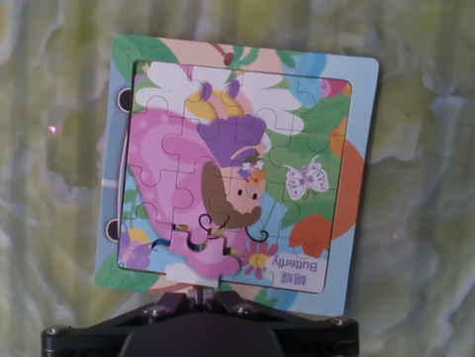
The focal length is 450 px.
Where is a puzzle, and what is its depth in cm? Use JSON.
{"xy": [236, 181], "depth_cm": 25.7}
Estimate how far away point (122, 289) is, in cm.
26.9
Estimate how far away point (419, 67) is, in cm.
25.1
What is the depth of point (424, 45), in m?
0.25
